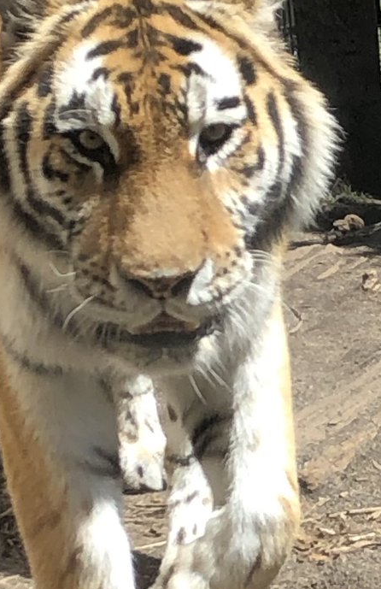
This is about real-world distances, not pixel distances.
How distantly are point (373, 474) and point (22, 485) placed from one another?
1.46 m

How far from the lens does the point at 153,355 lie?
249cm

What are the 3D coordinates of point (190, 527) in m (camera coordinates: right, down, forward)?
(0.00, 0.54, 3.19)

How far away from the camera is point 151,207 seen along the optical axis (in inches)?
92.1

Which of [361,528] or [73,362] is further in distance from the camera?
[361,528]

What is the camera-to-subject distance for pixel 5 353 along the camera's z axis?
279cm

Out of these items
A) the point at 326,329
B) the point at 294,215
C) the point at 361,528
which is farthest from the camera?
the point at 326,329

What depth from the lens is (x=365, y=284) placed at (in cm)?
584

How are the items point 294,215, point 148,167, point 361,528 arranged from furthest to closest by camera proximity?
point 361,528 → point 294,215 → point 148,167

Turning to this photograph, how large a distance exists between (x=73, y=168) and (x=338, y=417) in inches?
76.3

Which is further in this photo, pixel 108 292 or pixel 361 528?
pixel 361 528

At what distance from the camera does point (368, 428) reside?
4.12 m

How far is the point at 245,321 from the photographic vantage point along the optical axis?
2.68m

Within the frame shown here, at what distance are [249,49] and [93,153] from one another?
1.53 ft

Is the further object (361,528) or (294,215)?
(361,528)

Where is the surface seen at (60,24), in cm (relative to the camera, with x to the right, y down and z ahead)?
(-25, -52, 268)

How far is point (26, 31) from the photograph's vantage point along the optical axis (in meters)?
2.71

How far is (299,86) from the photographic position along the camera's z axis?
2862 mm

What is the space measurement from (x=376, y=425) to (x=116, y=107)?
1990 millimetres

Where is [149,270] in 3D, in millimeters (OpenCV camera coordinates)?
(-68, -39, 2299)

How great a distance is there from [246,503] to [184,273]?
22.3 inches

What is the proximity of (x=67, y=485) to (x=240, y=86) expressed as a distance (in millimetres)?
830

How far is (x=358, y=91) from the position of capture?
7117 mm
